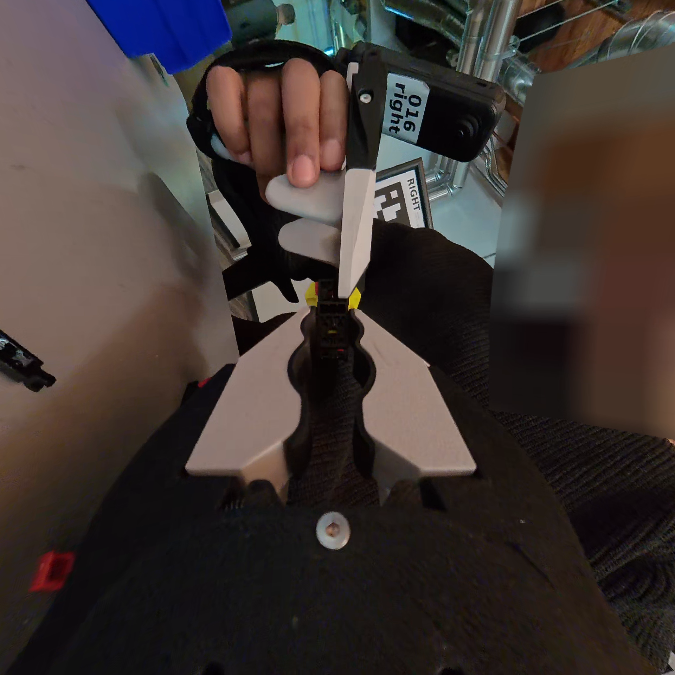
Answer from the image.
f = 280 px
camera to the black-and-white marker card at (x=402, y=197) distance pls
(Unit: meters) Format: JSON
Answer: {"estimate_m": 0.863}
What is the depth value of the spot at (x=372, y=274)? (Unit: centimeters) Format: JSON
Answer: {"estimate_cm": 38.3}
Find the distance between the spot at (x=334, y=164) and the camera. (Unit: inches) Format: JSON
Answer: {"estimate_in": 6.1}
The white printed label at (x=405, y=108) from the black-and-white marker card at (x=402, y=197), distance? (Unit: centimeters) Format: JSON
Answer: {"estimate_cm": 72.9}
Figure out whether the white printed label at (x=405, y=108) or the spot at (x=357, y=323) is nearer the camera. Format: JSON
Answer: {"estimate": "spot at (x=357, y=323)"}
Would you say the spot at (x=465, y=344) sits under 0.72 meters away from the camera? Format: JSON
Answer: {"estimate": true}
